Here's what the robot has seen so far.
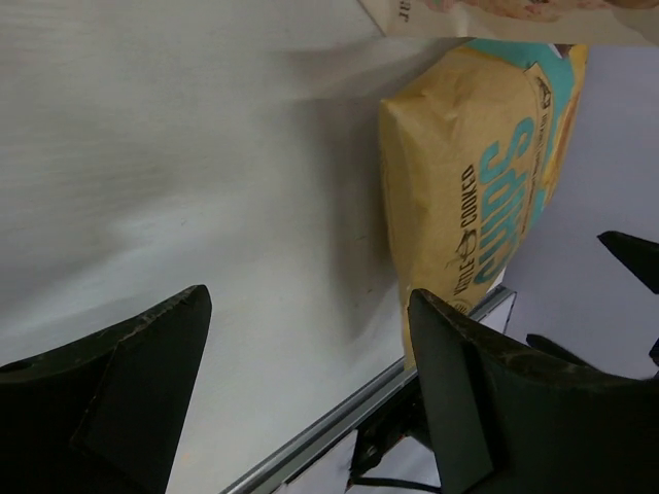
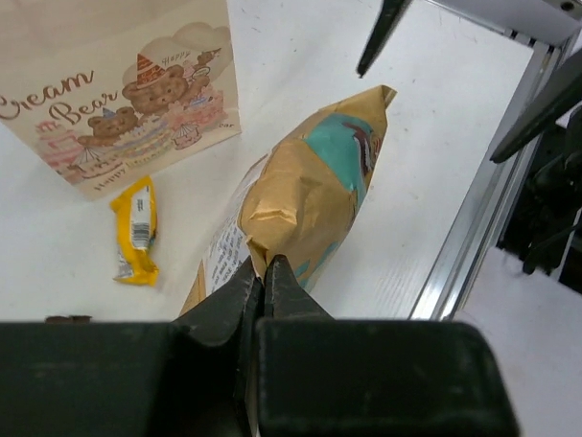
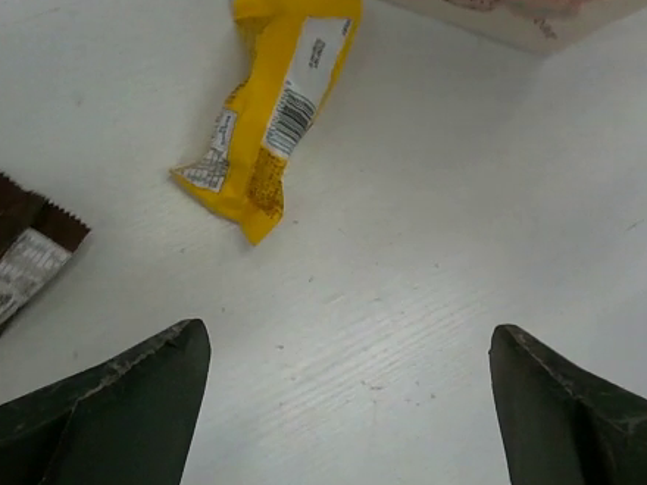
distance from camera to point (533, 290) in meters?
0.332m.
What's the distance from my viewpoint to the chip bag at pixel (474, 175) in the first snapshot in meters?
0.217m.
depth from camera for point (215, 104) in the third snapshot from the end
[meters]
0.174m.
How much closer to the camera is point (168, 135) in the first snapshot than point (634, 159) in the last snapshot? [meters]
0.193m.
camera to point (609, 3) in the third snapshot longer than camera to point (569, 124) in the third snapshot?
Nope.
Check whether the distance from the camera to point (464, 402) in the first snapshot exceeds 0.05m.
Yep.
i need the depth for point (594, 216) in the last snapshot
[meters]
0.346m.
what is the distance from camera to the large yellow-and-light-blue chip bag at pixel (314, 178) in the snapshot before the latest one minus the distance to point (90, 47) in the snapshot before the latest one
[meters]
-0.096m.
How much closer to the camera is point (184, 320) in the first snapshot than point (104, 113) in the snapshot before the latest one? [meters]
0.210m.
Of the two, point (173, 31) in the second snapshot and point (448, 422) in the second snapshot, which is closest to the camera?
Point (448, 422) in the second snapshot.
